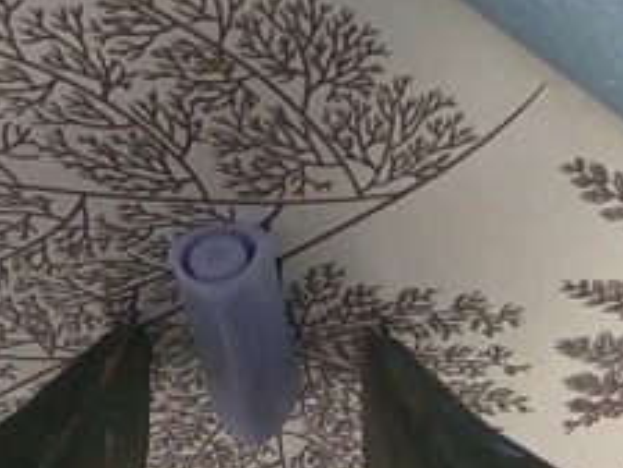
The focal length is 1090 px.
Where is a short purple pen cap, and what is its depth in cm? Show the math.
Pixel: (231, 333)
Edge pixels: (193, 346), (289, 319)
Span in pixels = √((289 − 193)² + (346 − 319)²) = 100 px
Physical span ≈ 1.2 cm
Distance from the camera = focal length × physical span ÷ span in pixels = 1090 × 1.2 ÷ 100 = 13.1 cm
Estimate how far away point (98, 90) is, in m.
0.12
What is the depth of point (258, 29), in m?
0.11
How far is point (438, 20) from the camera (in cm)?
11.2
